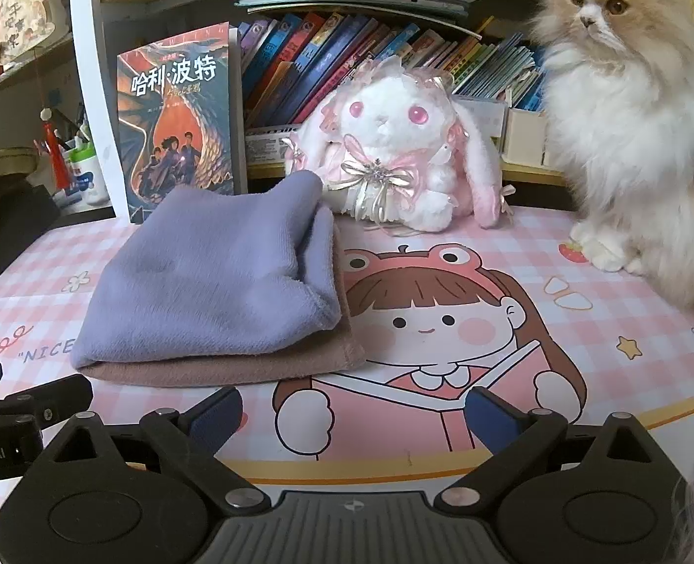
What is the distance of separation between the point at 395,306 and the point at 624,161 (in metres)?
0.23

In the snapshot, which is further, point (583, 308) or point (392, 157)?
point (392, 157)

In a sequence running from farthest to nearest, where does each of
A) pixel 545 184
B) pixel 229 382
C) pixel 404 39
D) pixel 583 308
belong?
pixel 545 184 → pixel 404 39 → pixel 583 308 → pixel 229 382

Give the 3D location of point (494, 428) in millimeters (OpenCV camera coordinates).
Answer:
(45, 44, 99)

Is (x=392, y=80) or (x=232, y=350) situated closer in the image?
(x=232, y=350)

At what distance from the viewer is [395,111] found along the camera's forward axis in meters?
0.32

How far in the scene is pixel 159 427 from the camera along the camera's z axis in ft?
0.25

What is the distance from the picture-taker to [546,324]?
253mm

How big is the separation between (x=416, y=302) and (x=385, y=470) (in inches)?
5.49

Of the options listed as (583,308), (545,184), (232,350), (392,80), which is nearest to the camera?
(232,350)

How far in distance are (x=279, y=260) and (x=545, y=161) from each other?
1.309ft

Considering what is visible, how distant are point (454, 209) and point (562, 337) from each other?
0.558ft

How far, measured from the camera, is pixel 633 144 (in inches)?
8.23

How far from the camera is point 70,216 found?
0.49 meters

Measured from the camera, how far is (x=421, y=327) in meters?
0.26

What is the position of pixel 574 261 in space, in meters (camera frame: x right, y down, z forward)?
(0.230, -0.024, 0.323)

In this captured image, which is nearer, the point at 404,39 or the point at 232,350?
the point at 232,350

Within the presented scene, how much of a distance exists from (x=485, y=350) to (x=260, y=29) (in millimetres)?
452

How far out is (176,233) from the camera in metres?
0.28

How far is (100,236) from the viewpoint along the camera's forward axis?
408mm

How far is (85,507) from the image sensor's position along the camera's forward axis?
1.65 inches

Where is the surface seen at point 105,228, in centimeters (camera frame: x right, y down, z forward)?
(-33.3, -7.9, 42.6)

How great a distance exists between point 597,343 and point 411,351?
15.0cm
